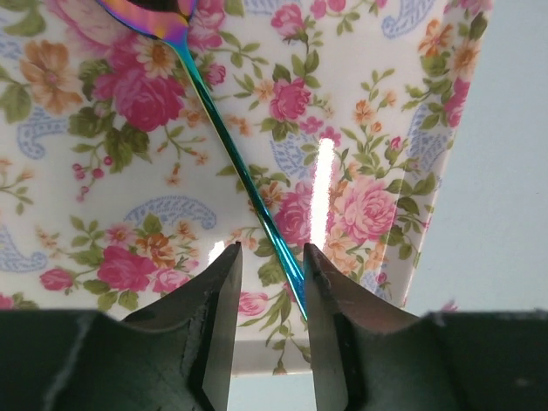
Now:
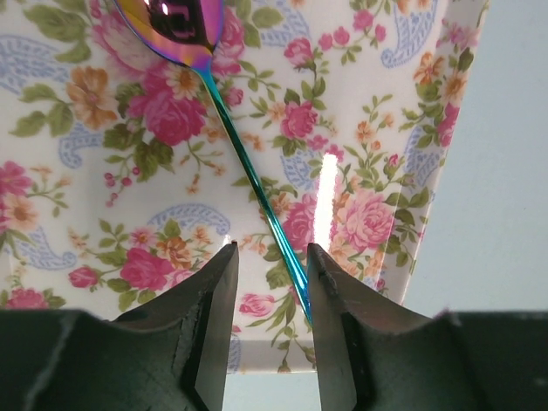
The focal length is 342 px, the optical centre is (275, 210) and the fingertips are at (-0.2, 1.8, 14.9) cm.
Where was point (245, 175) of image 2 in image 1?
[231, 163]
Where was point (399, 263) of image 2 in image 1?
[402, 256]
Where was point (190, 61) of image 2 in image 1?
[163, 33]
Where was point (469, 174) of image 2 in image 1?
[478, 156]
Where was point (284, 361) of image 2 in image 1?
[279, 362]
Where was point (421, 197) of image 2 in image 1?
[426, 184]
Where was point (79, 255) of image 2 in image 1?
[50, 255]
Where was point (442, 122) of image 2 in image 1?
[451, 99]
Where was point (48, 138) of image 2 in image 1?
[4, 125]
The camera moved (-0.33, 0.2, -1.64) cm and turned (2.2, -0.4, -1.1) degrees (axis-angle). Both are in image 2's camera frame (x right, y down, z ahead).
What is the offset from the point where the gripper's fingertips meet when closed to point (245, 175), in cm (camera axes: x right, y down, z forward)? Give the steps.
In image 1: (231, 163)
Lens distortion: small
Without the rotation = (231, 163) rotated by (-2.2, 0.4, 1.1) degrees = (234, 176)
Parallax in x = 234 - 245 = -11 px
Pixels from centre = 234 - 275 = -41 px
Depth = (focal length * move right - pixels from centre * move ahead) / parallax = (342 * (-0.33) - (-41) * (-1.64)) / (-11) = (-112.86 - 67.24) / (-11) = -180.1 / (-11) = 16.4 cm
Right of the camera = (x - centre x) * depth / focal length = (245 - 275) * 16.4 / 342 = -1.4 cm
Down from the camera = (y - centre y) * depth / focal length = (175 - 210) * 16.4 / 342 = -1.7 cm
Offset = (right, down, depth) - fingertips = (-1.4, -1.7, 16.4) - (-0.2, 1.8, 14.9) = (-1.2, -3.5, 1.5) cm
Between the fingers? no
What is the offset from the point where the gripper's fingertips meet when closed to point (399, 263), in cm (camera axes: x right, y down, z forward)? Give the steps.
In image 1: (402, 256)
Lens distortion: small
Without the rotation = (402, 256) rotated by (-2.2, 0.4, 1.1) degrees = (404, 272)
Parallax in y = 272 - 263 = 9 px, too small to triangulate
Estimated depth ~ 18.9 cm
Right of the camera = (x - centre x) * depth / focal length = (399 - 275) * 18.9 / 342 = 6.9 cm
Down from the camera = (y - centre y) * depth / focal length = (263 - 210) * 18.9 / 342 = 2.9 cm
Offset = (right, down, depth) - fingertips = (6.9, 2.9, 18.9) - (-0.2, 1.8, 14.9) = (7.1, 1.1, 4.0) cm
Between the fingers? no
